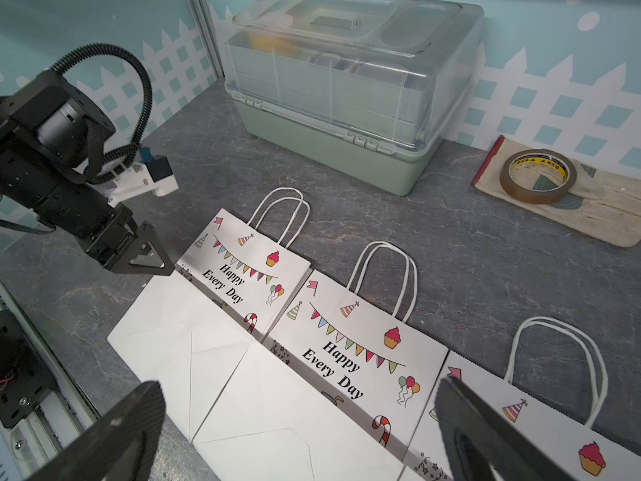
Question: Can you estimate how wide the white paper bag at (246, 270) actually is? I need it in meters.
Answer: 0.233 m.

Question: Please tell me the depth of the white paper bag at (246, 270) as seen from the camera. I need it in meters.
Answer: 0.477 m.

